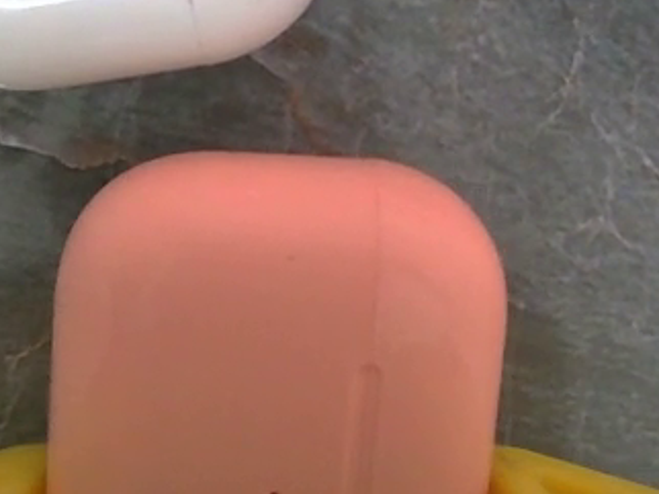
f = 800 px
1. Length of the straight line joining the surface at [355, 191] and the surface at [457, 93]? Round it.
1 inch
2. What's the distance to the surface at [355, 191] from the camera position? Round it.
3 inches
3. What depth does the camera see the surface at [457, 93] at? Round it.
4 inches
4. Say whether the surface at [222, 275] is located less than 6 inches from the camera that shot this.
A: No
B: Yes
B: Yes
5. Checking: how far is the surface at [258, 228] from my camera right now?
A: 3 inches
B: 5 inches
A: 3 inches
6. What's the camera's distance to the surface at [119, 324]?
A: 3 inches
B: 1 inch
A: 3 inches
